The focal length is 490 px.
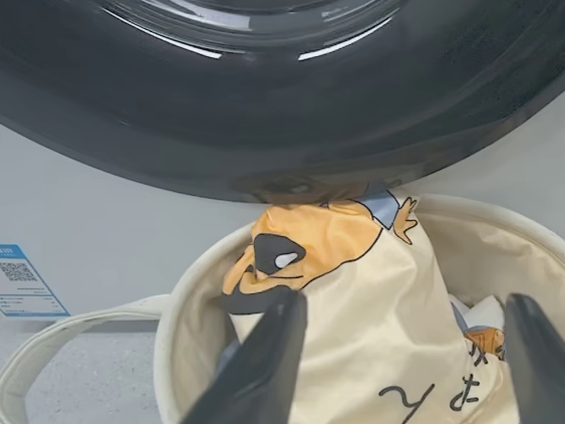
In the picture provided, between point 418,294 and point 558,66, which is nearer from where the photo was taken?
point 558,66

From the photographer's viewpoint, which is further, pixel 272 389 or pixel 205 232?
pixel 205 232

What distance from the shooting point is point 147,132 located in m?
0.347

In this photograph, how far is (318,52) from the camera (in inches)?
12.56

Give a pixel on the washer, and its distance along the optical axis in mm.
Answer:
(103, 218), 457 mm

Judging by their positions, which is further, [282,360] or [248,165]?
[248,165]

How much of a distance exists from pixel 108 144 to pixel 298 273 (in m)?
0.145

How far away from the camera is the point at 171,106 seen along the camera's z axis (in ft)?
1.109

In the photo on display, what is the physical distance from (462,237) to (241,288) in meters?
0.189

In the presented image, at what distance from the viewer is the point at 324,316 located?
31.2 centimetres

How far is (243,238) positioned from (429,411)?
179 mm

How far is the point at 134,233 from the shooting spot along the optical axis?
467mm

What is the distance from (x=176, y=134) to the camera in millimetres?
344

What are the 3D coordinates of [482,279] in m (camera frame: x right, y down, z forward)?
(0.176, 0.060, 0.418)

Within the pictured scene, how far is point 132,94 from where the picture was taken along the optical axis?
1.112ft

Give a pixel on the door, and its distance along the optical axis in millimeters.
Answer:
(185,103), 336 millimeters

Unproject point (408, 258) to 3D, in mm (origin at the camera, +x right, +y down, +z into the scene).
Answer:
(82, 31, 323)

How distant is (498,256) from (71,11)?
0.339 meters

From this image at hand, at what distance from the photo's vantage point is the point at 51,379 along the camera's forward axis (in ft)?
1.840
